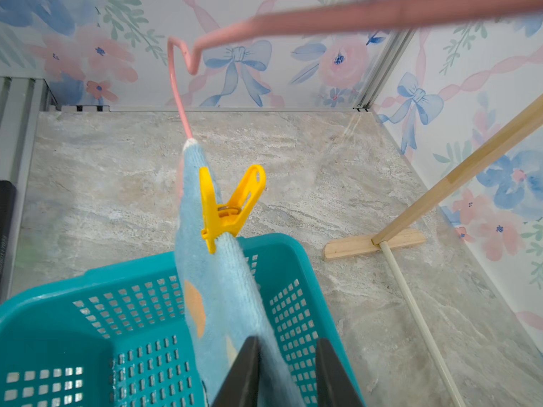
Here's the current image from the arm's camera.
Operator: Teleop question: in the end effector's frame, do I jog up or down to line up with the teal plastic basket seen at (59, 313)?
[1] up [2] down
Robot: [2]
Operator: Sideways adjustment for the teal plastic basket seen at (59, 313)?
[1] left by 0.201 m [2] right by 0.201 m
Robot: [1]
